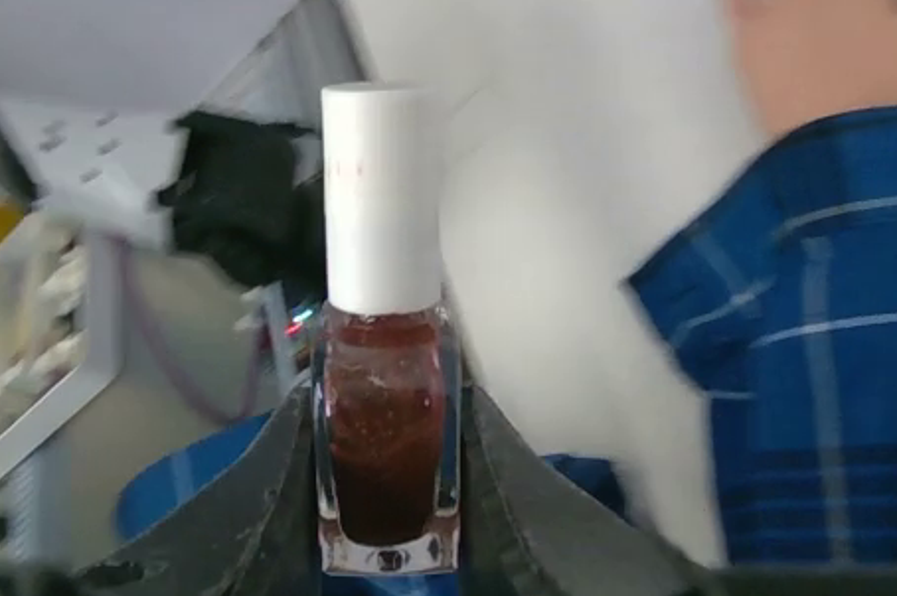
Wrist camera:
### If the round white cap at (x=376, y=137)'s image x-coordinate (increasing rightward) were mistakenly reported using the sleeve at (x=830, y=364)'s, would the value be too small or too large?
too large

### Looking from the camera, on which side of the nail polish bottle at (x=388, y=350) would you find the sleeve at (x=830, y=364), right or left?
right

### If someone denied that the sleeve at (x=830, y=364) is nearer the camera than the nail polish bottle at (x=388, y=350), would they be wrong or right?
right

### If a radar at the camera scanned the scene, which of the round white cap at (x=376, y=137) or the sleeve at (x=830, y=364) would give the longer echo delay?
the sleeve

